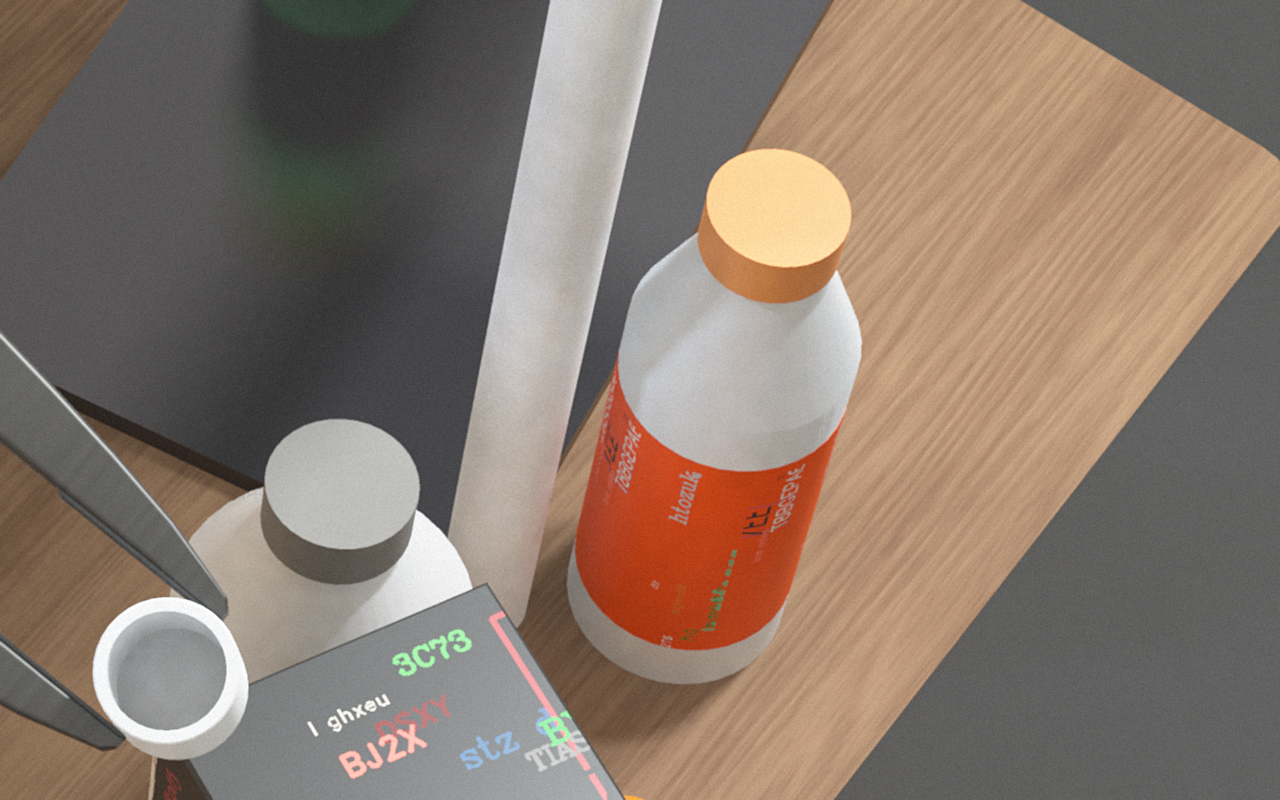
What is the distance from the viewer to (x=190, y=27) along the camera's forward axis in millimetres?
1140

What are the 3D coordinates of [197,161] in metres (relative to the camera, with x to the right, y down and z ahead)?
(-0.106, -0.057, 1.117)

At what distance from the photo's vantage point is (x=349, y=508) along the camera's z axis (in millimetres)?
896

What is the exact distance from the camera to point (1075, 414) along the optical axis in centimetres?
111.8

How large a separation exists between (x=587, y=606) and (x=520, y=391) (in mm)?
94

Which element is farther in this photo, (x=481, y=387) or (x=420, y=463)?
(x=420, y=463)

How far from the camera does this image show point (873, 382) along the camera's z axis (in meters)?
1.11

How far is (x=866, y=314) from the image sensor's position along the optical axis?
1.13 metres

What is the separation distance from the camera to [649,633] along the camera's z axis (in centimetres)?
104.5

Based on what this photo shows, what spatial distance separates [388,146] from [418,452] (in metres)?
0.09

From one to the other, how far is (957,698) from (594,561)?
93 mm

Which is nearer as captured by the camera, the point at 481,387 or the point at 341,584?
the point at 341,584

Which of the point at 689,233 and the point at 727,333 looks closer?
the point at 727,333

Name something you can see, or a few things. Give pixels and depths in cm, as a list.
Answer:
- cap (170, 678): 72.3 cm

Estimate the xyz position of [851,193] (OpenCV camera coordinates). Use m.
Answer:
(0.052, -0.051, 1.147)

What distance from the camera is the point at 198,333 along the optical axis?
1089 mm

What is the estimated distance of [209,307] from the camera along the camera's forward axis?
1.09 meters

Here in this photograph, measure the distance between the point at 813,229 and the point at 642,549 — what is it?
10.4cm
